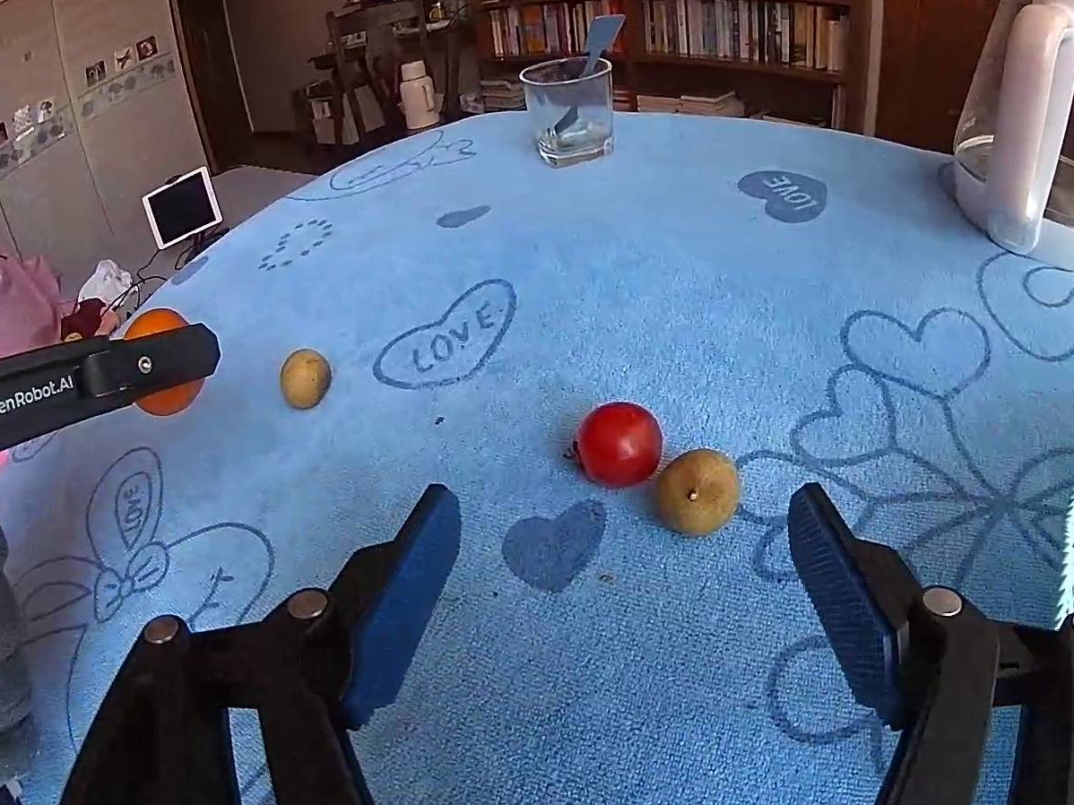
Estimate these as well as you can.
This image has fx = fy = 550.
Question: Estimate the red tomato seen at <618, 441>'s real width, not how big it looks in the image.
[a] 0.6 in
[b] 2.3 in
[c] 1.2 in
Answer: c

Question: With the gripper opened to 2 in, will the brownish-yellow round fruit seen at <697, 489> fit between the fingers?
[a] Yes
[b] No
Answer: a

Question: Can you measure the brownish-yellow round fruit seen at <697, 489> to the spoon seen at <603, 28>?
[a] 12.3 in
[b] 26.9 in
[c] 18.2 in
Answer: a

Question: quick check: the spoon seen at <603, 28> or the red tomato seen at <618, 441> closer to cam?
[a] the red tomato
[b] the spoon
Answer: a

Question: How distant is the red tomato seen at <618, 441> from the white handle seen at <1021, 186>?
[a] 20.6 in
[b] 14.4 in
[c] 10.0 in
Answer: c

